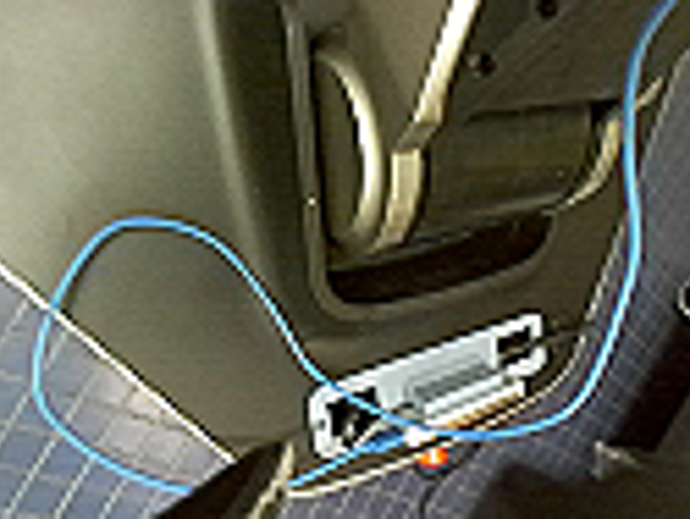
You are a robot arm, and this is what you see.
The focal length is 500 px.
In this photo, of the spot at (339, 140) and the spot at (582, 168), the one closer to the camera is the spot at (339, 140).
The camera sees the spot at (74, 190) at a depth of 0.256 metres.
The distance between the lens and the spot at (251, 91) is 0.280 metres.
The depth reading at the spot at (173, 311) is 0.285 metres.
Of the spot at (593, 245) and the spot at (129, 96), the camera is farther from the spot at (593, 245).
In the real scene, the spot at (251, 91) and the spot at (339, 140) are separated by 0.063 metres, point to point.
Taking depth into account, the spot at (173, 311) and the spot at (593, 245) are 0.358 metres apart.
